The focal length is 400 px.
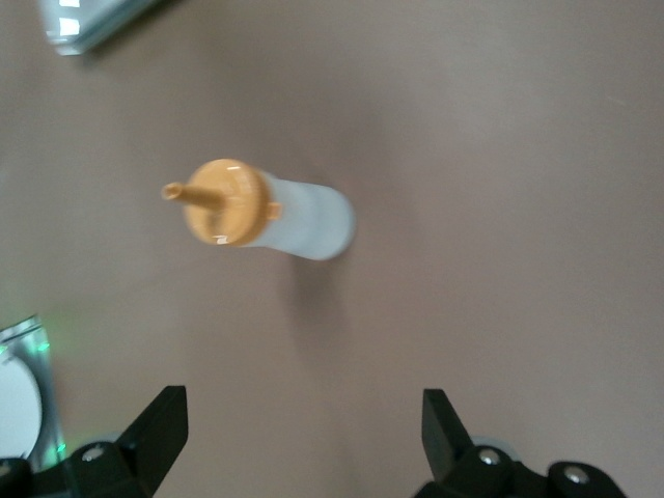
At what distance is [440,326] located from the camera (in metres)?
0.344

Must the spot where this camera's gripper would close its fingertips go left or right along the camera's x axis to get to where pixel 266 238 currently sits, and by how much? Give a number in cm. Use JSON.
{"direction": "left", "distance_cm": 3.6}

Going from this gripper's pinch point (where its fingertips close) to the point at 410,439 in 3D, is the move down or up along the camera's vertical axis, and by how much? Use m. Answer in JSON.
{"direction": "down", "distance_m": 0.105}

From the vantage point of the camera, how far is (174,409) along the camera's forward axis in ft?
0.454

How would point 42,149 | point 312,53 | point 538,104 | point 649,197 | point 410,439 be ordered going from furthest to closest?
point 42,149 → point 312,53 → point 410,439 → point 538,104 → point 649,197

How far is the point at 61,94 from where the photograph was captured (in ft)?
1.749

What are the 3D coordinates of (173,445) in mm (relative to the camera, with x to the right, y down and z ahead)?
(-56, 67, 137)

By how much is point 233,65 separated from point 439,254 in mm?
297

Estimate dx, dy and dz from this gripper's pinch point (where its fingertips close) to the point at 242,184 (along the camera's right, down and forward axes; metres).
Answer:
(-0.047, -0.101, 0.086)

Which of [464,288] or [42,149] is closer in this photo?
[464,288]

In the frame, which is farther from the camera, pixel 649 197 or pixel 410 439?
pixel 410 439

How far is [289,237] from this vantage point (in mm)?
298

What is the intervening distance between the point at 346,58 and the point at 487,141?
0.158m

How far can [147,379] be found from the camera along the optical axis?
462 mm

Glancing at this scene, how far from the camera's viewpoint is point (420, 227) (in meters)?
0.353

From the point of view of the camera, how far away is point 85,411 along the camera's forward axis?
19.57 inches

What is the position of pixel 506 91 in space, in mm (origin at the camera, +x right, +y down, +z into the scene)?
(143, -132, 330)

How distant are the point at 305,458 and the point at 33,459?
1.326 feet

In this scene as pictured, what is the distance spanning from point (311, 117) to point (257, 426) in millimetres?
315

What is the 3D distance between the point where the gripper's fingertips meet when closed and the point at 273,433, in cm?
27.0

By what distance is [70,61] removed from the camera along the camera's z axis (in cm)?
52.9

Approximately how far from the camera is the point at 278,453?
396 mm

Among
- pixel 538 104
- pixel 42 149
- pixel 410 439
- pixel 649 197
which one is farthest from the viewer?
pixel 42 149

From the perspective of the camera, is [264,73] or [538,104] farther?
[264,73]

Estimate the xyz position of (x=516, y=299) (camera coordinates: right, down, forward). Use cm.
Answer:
(14.6, 3.9, 32.2)

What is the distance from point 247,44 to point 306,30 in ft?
0.229

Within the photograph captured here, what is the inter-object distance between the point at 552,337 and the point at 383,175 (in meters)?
0.194
